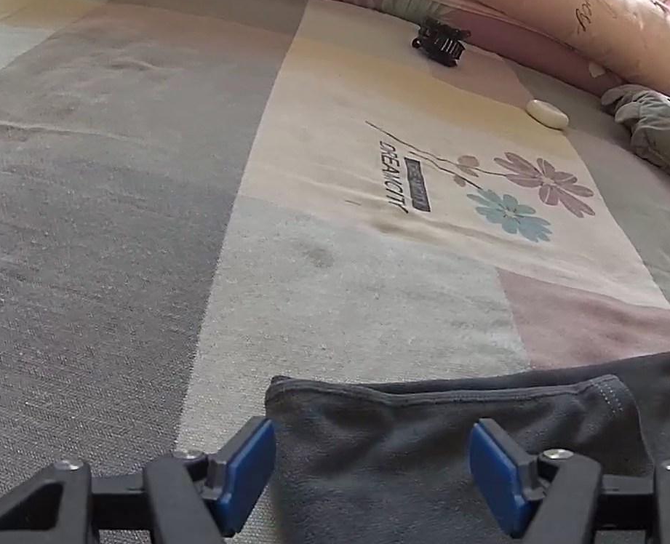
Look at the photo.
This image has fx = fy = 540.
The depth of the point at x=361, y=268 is 30.5 centimeters.
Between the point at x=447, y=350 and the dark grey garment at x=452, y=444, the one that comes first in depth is the dark grey garment at x=452, y=444.
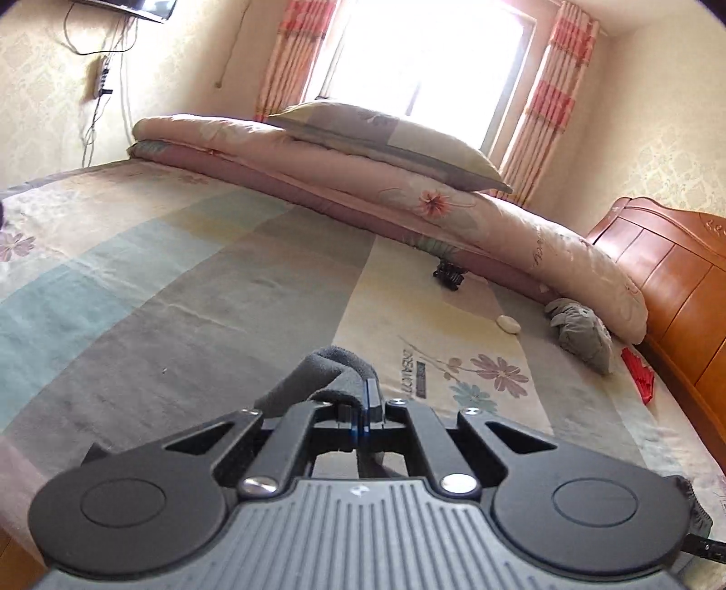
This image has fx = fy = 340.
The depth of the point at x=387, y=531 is 4.8 centimeters.
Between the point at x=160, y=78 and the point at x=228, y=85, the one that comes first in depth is the point at x=160, y=78.
